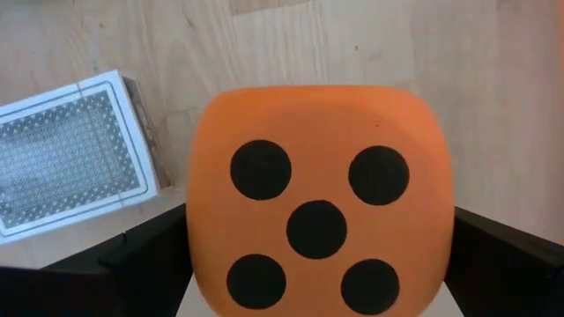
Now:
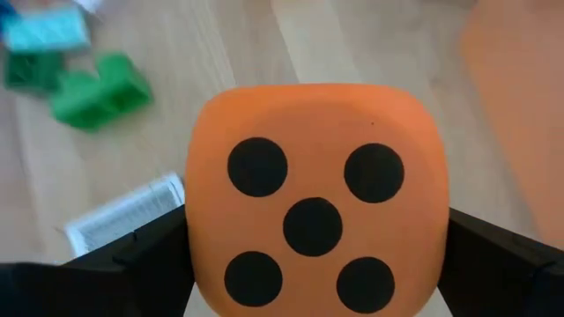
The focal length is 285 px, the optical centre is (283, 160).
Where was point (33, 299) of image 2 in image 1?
on the gripper
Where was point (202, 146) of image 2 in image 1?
moved
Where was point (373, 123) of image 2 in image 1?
moved
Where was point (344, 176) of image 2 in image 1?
moved
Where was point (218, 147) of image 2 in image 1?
moved
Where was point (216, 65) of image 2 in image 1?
out of view
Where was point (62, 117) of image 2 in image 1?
out of view
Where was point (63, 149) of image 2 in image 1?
out of view
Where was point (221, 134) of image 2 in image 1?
moved
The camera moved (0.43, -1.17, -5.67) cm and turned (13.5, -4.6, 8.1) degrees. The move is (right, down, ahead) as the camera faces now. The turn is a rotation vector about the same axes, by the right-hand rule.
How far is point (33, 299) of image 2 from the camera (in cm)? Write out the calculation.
Match in image 1: it moves with the camera, so can't triangulate
Estimated depth: about 3.9 cm
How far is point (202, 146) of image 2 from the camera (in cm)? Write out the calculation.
Match in image 1: it moved, so can't triangulate
Estimated depth: about 7.8 cm
